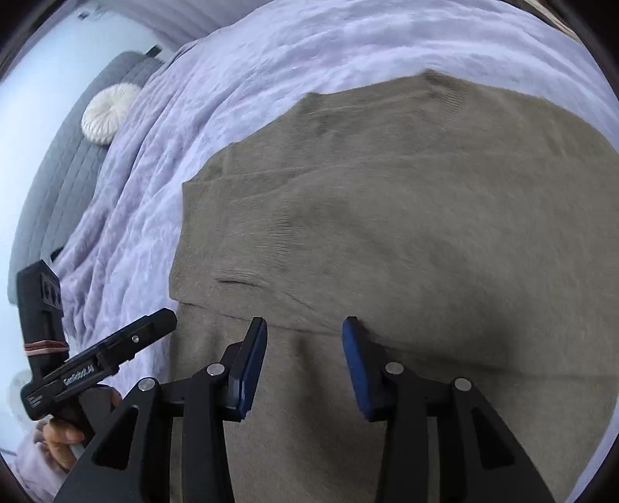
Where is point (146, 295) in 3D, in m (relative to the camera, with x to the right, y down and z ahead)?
(-0.253, 0.049, 0.326)

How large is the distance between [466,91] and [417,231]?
13.5 cm

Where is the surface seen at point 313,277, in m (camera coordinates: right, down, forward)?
(0.007, 0.009, 0.171)

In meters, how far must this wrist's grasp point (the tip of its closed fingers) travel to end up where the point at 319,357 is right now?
0.03

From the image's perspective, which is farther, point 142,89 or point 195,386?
point 142,89

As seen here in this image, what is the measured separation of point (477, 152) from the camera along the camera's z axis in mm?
121

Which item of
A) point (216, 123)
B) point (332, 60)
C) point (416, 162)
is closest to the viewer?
point (416, 162)

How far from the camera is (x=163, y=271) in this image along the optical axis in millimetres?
306

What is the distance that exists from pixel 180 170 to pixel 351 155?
1.098ft

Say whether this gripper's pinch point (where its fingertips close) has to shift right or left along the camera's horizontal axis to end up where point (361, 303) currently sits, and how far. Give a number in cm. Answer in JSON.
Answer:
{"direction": "right", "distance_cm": 3.6}

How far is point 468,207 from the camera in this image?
0.403ft

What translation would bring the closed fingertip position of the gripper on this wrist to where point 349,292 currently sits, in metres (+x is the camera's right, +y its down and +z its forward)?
(0.029, -0.018, 0.024)

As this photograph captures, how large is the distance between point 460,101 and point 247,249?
0.752 feet

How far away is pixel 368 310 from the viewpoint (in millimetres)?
142

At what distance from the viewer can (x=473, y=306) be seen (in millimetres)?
109

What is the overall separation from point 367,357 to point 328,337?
0.07 metres

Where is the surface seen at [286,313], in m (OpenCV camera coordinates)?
(-0.012, 0.036, 0.174)

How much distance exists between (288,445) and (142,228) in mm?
453

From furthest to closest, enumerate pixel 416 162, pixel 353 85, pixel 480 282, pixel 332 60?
1. pixel 332 60
2. pixel 353 85
3. pixel 416 162
4. pixel 480 282

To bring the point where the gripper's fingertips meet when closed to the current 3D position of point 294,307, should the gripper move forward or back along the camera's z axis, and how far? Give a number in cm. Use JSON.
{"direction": "forward", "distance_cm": 4.2}

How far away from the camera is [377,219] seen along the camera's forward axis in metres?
0.16

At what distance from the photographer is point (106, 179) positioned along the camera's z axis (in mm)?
600

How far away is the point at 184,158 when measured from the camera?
0.40 meters

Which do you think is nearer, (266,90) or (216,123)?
(266,90)

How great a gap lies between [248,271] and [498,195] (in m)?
0.20

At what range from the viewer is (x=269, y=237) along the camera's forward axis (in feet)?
0.68

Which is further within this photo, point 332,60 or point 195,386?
point 332,60
